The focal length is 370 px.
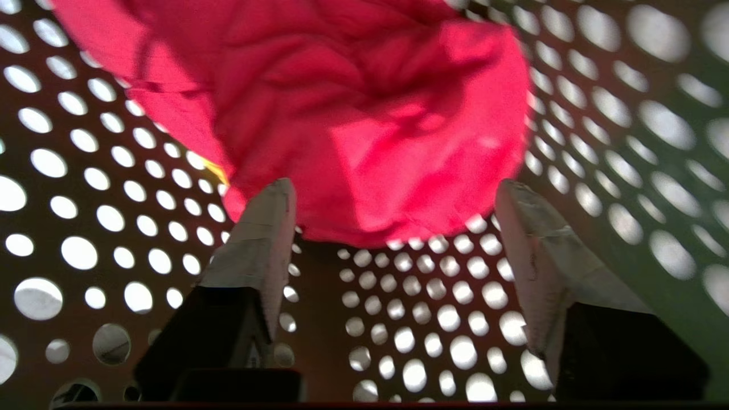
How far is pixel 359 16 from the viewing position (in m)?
0.250

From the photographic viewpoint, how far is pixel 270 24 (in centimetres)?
24.9

